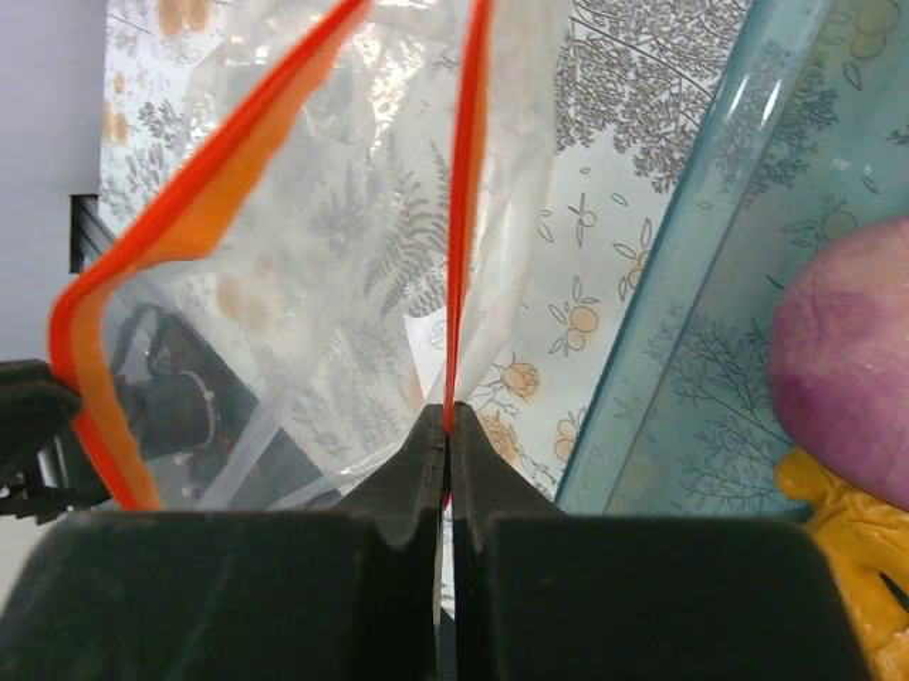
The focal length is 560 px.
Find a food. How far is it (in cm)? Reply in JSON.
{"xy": [838, 362], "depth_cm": 12.7}
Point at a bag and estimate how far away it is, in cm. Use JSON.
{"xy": [289, 254], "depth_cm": 36.5}
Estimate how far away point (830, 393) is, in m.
0.129
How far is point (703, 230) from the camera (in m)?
0.127
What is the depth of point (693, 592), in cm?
3.1
